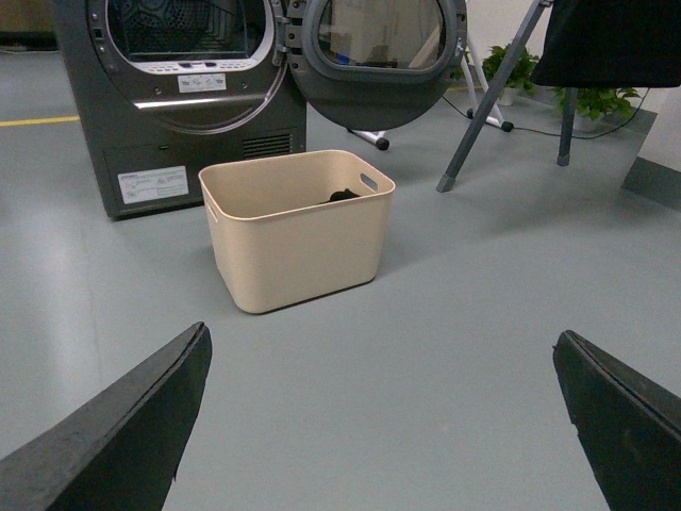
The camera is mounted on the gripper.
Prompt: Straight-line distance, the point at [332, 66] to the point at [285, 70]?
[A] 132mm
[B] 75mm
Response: A

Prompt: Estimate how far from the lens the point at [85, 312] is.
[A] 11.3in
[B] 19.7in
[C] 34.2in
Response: C

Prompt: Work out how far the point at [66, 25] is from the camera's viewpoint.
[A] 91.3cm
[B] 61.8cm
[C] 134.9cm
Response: A

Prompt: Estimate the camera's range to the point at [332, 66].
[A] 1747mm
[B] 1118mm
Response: B

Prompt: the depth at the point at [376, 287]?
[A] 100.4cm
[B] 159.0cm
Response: A

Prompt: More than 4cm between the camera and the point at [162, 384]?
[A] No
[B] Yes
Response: B

